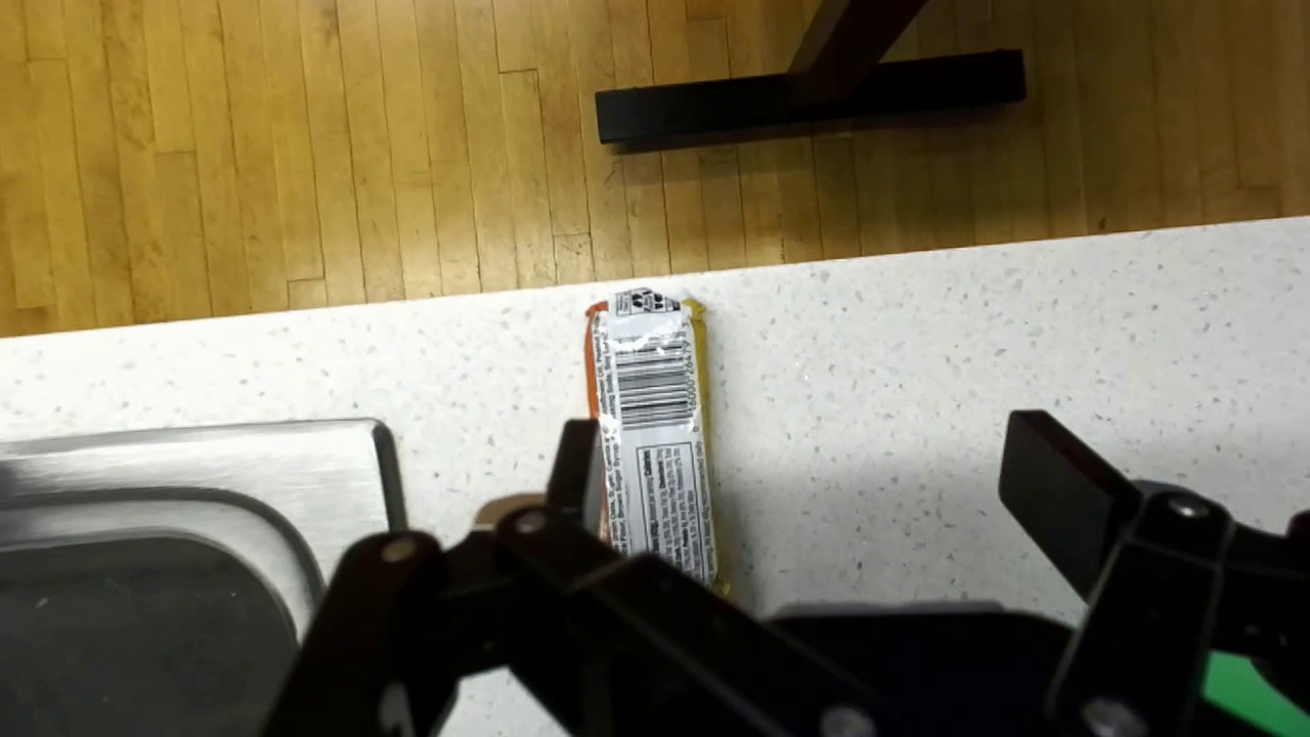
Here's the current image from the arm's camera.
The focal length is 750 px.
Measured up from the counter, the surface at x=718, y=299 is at 0.000 m.
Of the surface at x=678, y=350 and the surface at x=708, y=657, the surface at x=708, y=657 is higher.
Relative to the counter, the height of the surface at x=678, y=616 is 0.196 m.
